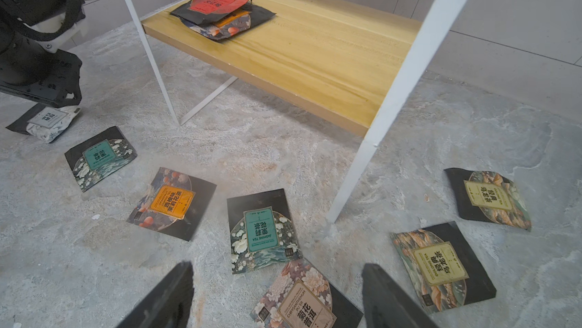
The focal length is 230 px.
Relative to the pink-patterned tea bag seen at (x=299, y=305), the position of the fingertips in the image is higher.
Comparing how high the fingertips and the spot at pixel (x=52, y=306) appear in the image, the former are higher.
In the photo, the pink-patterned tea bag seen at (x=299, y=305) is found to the right of the gripper.
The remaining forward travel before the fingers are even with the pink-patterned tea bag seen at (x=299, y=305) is 8 cm.
